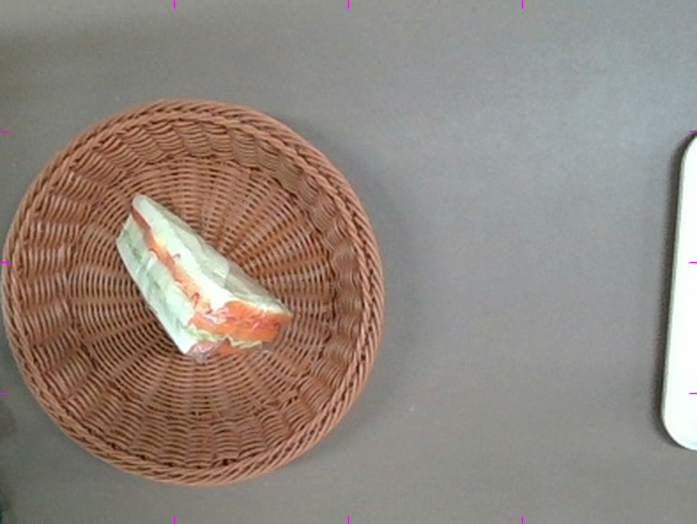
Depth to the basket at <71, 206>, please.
From where the picture was taken, the basket at <71, 206> is about 529 millimeters away.
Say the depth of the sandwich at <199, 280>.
The sandwich at <199, 280> is at a depth of 451 millimeters.
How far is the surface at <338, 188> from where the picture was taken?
Looking through the camera, the surface at <338, 188> is about 510 millimeters away.
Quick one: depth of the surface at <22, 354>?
The camera is separated from the surface at <22, 354> by 515 millimeters.
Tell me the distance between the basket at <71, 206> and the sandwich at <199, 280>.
The sandwich at <199, 280> lies at a distance from the basket at <71, 206> of about 151 millimeters.
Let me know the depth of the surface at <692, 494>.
The depth at the surface at <692, 494> is 586 millimeters.
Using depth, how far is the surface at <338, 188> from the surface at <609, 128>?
The real-world distance between the surface at <338, 188> and the surface at <609, 128> is approximately 226 millimeters.
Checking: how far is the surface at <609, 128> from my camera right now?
Measured from the camera, the surface at <609, 128> is 565 millimeters away.
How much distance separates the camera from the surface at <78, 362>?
From the lens, the surface at <78, 362> is about 545 millimeters away.
